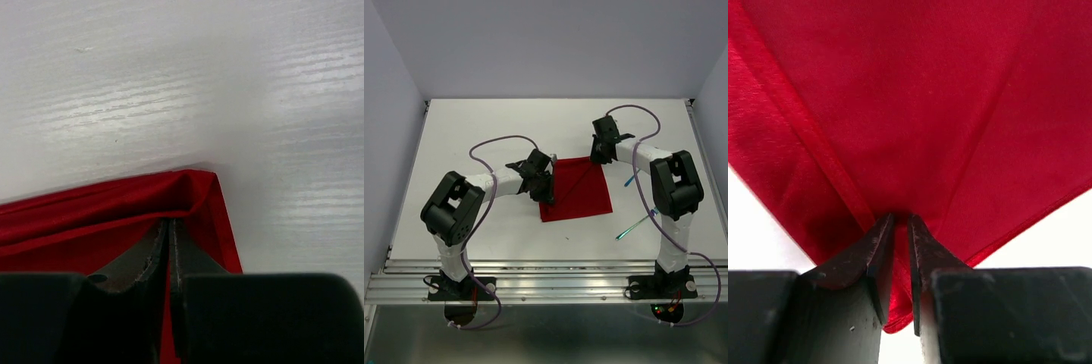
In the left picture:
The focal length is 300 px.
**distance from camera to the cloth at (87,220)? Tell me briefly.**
The estimated depth of the cloth at (87,220) from the camera is 15.8 cm.

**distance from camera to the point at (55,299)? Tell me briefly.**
The estimated depth of the point at (55,299) from the camera is 3.2 cm.

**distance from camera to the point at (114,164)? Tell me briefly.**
The estimated depth of the point at (114,164) from the camera is 15.4 cm.

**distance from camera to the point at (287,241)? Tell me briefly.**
The estimated depth of the point at (287,241) from the camera is 15.2 cm.

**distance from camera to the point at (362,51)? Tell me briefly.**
The estimated depth of the point at (362,51) from the camera is 12.3 cm.

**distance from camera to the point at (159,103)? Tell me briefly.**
The estimated depth of the point at (159,103) from the camera is 14.2 cm.

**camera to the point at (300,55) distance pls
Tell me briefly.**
Along the camera's viewing axis, the point at (300,55) is 12.7 cm out.

